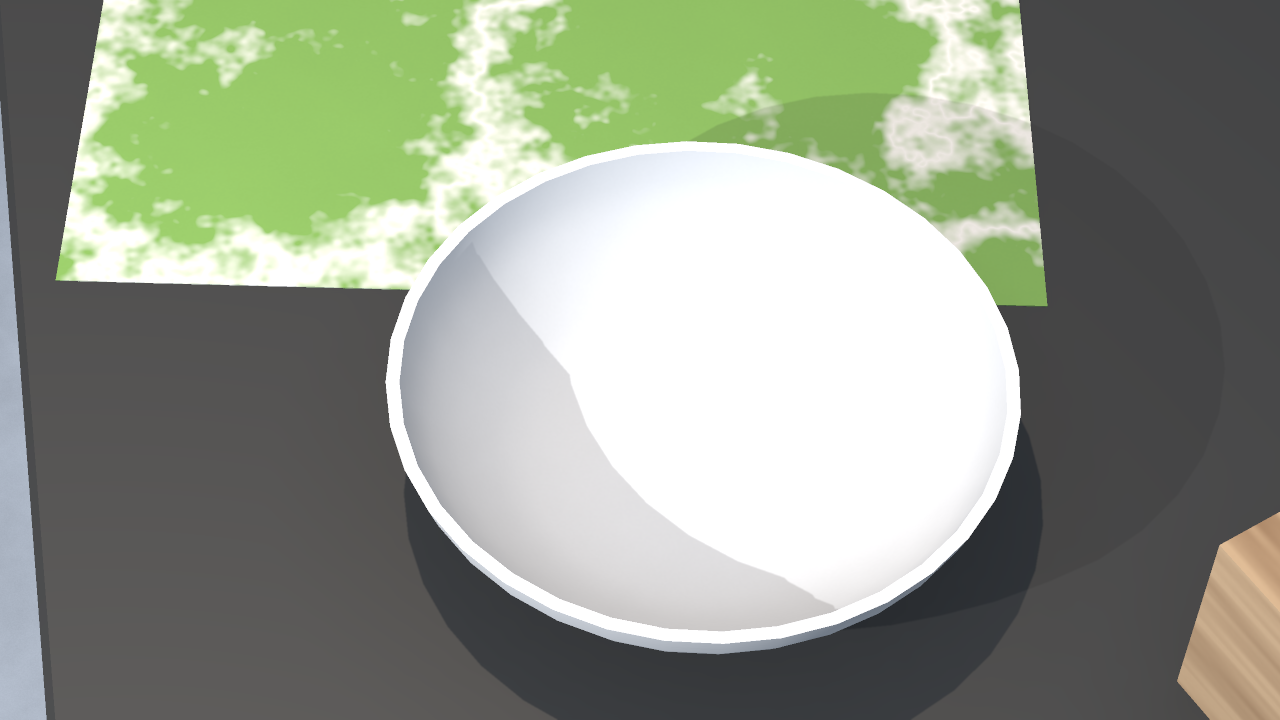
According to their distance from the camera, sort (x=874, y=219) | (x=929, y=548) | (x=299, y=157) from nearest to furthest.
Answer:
(x=929, y=548)
(x=874, y=219)
(x=299, y=157)

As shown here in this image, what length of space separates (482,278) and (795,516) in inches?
3.55

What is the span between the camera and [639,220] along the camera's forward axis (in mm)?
705

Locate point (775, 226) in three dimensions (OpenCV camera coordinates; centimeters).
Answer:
(3.2, -3.1, 70.5)

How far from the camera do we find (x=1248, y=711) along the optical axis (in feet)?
2.070

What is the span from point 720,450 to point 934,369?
0.052m

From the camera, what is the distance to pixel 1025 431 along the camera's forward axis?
69.4 cm

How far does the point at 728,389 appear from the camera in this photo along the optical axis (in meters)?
0.694

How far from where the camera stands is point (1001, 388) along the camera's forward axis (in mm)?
661

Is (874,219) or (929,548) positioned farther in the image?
(874,219)

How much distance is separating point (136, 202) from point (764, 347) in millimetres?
157

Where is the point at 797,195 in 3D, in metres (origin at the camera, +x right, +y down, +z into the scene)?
(0.037, -0.038, 0.701)

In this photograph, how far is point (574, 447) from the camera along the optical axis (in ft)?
2.239

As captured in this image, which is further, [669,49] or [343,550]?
[669,49]

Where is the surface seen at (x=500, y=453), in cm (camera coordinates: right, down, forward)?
(-3.1, 2.1, 67.6)

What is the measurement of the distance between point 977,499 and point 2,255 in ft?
4.372

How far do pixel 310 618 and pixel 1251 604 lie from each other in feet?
0.660

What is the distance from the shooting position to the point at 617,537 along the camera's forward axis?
2.189ft

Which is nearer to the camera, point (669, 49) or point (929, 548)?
point (929, 548)

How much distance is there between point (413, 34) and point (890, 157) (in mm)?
126

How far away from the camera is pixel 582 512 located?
0.671m

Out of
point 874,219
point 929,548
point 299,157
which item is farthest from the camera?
point 299,157

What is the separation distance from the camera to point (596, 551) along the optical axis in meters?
0.665
